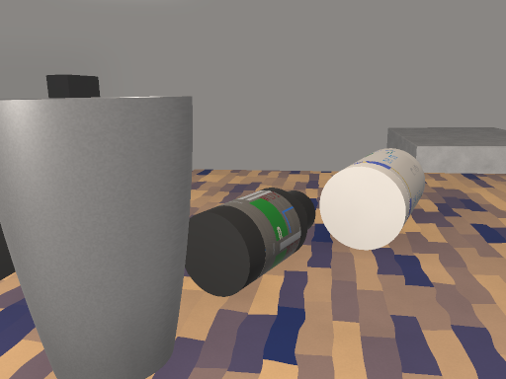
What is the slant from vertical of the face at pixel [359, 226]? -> 0 deg
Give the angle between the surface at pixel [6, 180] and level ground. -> 86 deg
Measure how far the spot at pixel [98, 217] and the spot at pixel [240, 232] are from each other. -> 8.8 cm
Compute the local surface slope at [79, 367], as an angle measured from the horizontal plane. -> 79 deg
